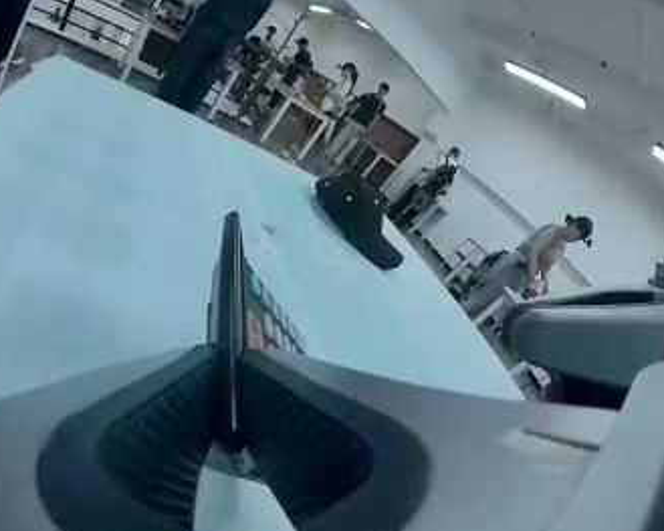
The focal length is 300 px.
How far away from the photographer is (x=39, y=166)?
21.1 centimetres

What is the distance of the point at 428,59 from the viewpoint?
4465 millimetres

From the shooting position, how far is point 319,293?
1.533 ft

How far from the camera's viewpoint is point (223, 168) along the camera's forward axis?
0.533 m

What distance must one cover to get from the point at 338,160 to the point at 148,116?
5.521 metres

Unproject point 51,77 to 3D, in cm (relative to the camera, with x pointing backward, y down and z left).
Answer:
(-30.8, -31.8, 46.8)

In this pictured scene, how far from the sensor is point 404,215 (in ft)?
18.127

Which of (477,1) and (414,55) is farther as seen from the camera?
(414,55)

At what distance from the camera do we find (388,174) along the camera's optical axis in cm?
636.0

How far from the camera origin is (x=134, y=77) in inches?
93.41

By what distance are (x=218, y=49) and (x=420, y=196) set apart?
13.659 feet

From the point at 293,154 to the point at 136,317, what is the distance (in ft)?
14.471

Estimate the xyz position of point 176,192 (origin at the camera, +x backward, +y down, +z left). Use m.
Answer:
(-0.373, -0.097, 0.211)

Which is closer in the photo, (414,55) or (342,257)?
(342,257)

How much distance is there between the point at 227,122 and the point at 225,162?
128.51 inches

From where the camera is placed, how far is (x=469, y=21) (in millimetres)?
4035

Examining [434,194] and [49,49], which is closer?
[49,49]

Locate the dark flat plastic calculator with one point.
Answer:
(235,283)
